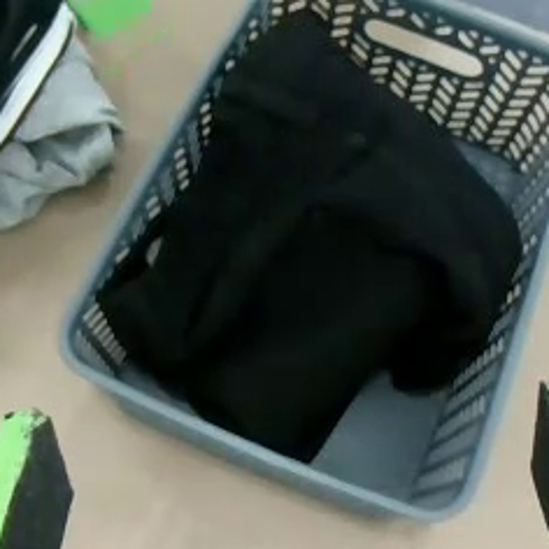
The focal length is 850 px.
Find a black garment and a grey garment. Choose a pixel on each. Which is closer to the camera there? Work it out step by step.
Black garment: pixel (333, 250), depth ~ 43.2 cm
Grey garment: pixel (61, 145), depth ~ 55.6 cm
Depths: 43.2 < 55.6
Closer: black garment
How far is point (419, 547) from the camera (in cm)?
49.5
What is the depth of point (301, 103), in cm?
46.4
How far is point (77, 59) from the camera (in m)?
0.583
